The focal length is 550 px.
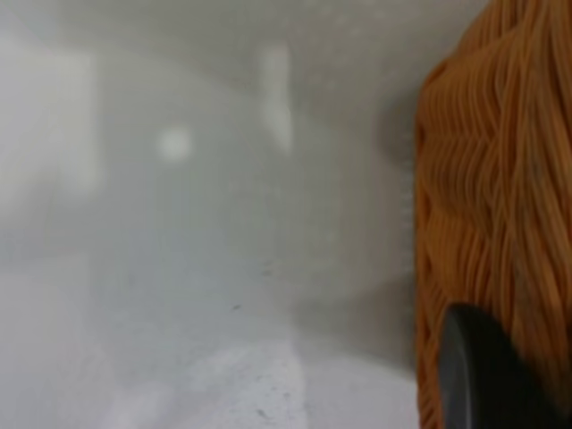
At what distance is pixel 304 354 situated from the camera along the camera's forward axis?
201 mm

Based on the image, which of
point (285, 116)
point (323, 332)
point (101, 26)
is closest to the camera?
point (101, 26)

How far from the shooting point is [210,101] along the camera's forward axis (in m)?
0.170

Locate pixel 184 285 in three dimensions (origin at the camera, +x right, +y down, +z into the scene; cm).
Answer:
(-3.6, 2.2, 18.2)

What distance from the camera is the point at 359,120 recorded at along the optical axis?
18.5 centimetres

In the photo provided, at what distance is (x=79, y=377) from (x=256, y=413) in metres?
0.064

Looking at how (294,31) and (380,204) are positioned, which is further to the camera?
(380,204)

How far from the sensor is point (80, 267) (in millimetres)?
172

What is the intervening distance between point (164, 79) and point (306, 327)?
3.86 inches

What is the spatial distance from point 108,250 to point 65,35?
64 mm

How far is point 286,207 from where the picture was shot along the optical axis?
0.609 feet

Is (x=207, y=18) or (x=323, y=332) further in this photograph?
(x=323, y=332)

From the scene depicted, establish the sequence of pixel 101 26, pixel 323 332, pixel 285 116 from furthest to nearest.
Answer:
pixel 323 332
pixel 285 116
pixel 101 26

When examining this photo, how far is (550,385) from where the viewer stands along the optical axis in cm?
9.5

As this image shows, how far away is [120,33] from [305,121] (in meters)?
0.062

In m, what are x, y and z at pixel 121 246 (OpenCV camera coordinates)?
(-0.054, 0.008, 0.174)

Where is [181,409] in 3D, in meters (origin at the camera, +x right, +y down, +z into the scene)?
(-0.039, 0.066, 0.193)

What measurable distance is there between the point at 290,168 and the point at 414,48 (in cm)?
5.8

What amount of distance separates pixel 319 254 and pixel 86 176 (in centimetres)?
8.1

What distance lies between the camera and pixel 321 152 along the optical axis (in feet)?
0.605

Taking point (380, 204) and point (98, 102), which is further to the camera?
point (380, 204)

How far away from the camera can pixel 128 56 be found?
161mm

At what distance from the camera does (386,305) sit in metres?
0.205
